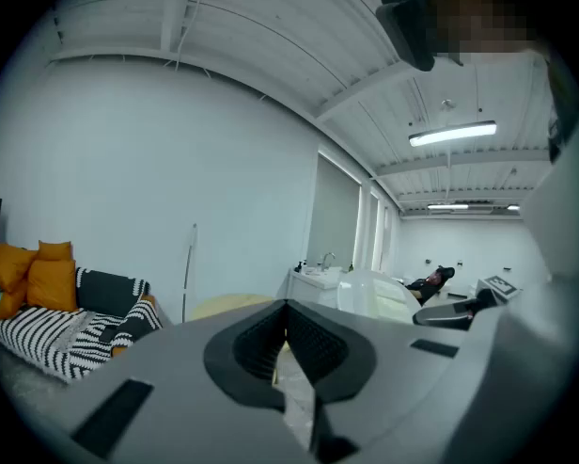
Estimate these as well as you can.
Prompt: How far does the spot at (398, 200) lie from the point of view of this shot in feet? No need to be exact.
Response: 13 feet

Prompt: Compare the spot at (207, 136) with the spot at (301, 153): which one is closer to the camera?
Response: the spot at (207, 136)

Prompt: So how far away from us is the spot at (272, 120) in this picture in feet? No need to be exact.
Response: 5 feet

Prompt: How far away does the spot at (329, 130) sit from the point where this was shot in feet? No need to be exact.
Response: 6 feet

